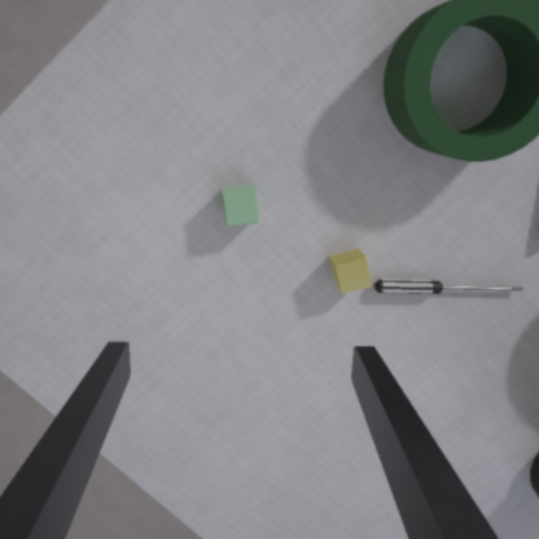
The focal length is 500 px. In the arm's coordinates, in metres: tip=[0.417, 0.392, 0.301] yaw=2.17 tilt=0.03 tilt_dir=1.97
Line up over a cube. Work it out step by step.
Cube: pixel (240, 205)
Spot straight below the gripper: (235, 205)
Gap right in the image ≈ 0.004 m
Gap up in the image ≈ 0.001 m
Image right, in the arm's axes = (cos(yaw), sin(yaw)) = (cos(2.17), sin(2.17)) = (-0.564, 0.826)
Image up, in the arm's axes = (-sin(yaw), cos(yaw)) = (-0.826, -0.564)
Move = gap right · image right + gap up · image up = 0.004 · (-0.564, 0.826) + 0.001 · (-0.826, -0.564) = (-0.003, 0.003) m
Target = tip + move = (0.417, 0.392) + (-0.003, 0.003) = (0.414, 0.395) m
Length of the move = √((-0.003)² + 0.003²) = 0.004 m
Lined up already (within 0.02 m)? 0.004 < 0.02, so yes
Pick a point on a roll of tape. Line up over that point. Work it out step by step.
Roll of tape: pixel (526, 82)
Spot straight below the gripper: (235, 205)
Gap right in the image ≈ 0.203 m
Gap up in the image ≈ 0.091 m
Image right, in the arm's axes = (cos(yaw), sin(yaw)) = (cos(2.17), sin(2.17)) = (-0.564, 0.826)
Image up, in the arm's axes = (-sin(yaw), cos(yaw)) = (-0.826, -0.564)
Move = gap right · image right + gap up · image up = 0.203 · (-0.564, 0.826) + 0.091 · (-0.826, -0.564) = (-0.190, 0.116) m
Target = tip + move = (0.417, 0.392) + (-0.190, 0.116) = (0.227, 0.508) m
Length of the move = √((-0.190)² + 0.116²) = 0.223 m
Lined up already (within 0.02 m)? 0.223 ≥ 0.02, so no
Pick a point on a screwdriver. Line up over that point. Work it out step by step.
Screwdriver: pixel (425, 286)
Spot straight below the gripper: (235, 205)
Gap right in the image ≈ 0.157 m
Gap up in the image ≈ -0.068 m
Image right, in the arm's axes = (cos(yaw), sin(yaw)) = (cos(2.17), sin(2.17)) = (-0.564, 0.826)
Image up, in the arm's axes = (-sin(yaw), cos(yaw)) = (-0.826, -0.564)
Move = gap right · image right + gap up · image up = 0.157 · (-0.564, 0.826) + (-0.068) · (-0.826, -0.564) = (-0.032, 0.168) m
Target = tip + move = (0.417, 0.392) + (-0.032, 0.168) = (0.385, 0.560) m
Length of the move = √((-0.032)² + 0.168²) = 0.171 m
Lined up already (within 0.02 m)? 0.171 ≥ 0.02, so no
